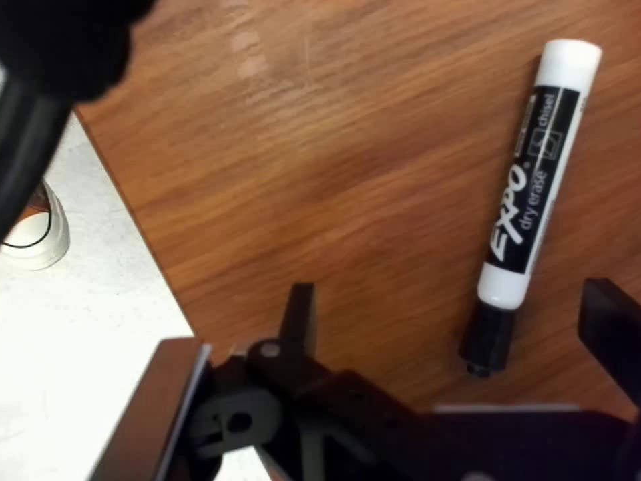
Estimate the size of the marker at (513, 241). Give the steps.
Actual size: about 12.6 cm
Endpoints: (473, 373), (576, 40)
Size in pixels = sqrt((576 - 473)^2 + (373 - 40)^2) = 349 px
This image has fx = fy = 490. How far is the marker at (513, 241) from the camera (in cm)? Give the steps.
Depth = focal length * actual size / size in pixels = 490 * 12.6 / 349 = 17.7 cm
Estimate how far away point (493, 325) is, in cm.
18.7
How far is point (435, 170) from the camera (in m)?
0.190
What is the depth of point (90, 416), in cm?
107.5
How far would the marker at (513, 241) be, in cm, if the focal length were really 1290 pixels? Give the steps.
Depth = focal length * actual size / size in pixels = 1290 * 12.6 / 349 = 46.6 cm
